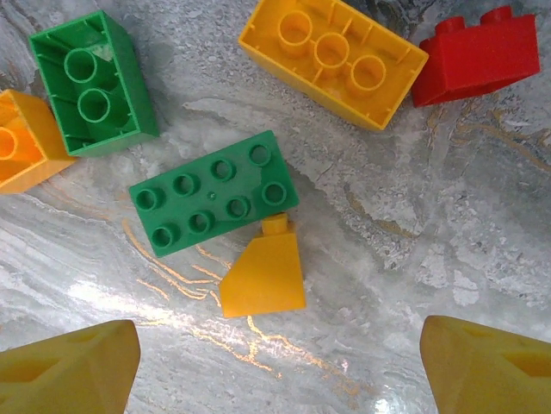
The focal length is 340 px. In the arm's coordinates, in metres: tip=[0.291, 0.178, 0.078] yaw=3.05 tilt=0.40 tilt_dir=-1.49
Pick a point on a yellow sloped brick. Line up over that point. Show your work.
Yellow sloped brick: pixel (262, 276)
Going straight down, the gripper lands at: (285, 298)
Offset right in the picture: about -0.008 m
Offset up in the picture: about 0.008 m
Picture right, in the arm's axes = (cos(yaw), sin(yaw)) = (cos(3.05), sin(3.05)) = (-0.996, 0.091)
Picture up, in the arm's axes = (-sin(yaw), cos(yaw)) = (-0.091, -0.996)
Move = offset right * picture right + offset up * picture up = -0.008 * (-0.996, 0.091) + 0.008 * (-0.091, -0.996) = (0.007, -0.009) m
Goal = tip + move = (0.291, 0.178) + (0.007, -0.009) = (0.298, 0.169) m
Distance to move = sqrt(0.007^2 + (-0.009)^2) = 0.011 m
Lined up before moving (within 0.02 m)? 0.011 < 0.02, so yes
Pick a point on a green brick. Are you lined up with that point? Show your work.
Green brick: pixel (215, 194)
Going straight down, the gripper lands at: (285, 298)
Offset right in the picture: about -0.027 m
Offset up in the picture: about 0.039 m
Picture right, in the arm's axes = (cos(yaw), sin(yaw)) = (cos(3.05), sin(3.05)) = (-0.996, 0.091)
Picture up, in the arm's axes = (-sin(yaw), cos(yaw)) = (-0.091, -0.996)
Move = offset right * picture right + offset up * picture up = -0.027 * (-0.996, 0.091) + 0.039 * (-0.091, -0.996) = (0.023, -0.041) m
Goal = tip + move = (0.291, 0.178) + (0.023, -0.041) = (0.314, 0.137) m
Distance to move = sqrt(0.023^2 + (-0.041)^2) = 0.047 m
Lined up (within 0.02 m)? 0.047 >= 0.02, so no
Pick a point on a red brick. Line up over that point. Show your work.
Red brick: pixel (478, 56)
Going straight down, the gripper lands at: (285, 298)
Offset right in the picture: about 0.068 m
Offset up in the picture: about 0.084 m
Picture right, in the arm's axes = (cos(yaw), sin(yaw)) = (cos(3.05), sin(3.05)) = (-0.996, 0.091)
Picture up, in the arm's axes = (-sin(yaw), cos(yaw)) = (-0.091, -0.996)
Move = offset right * picture right + offset up * picture up = 0.068 * (-0.996, 0.091) + 0.084 * (-0.091, -0.996) = (-0.075, -0.077) m
Goal = tip + move = (0.291, 0.178) + (-0.075, -0.077) = (0.216, 0.101) m
Distance to move = sqrt((-0.075)^2 + (-0.077)^2) = 0.107 m
Lined up before moving (within 0.02 m)? 0.107 >= 0.02, so no
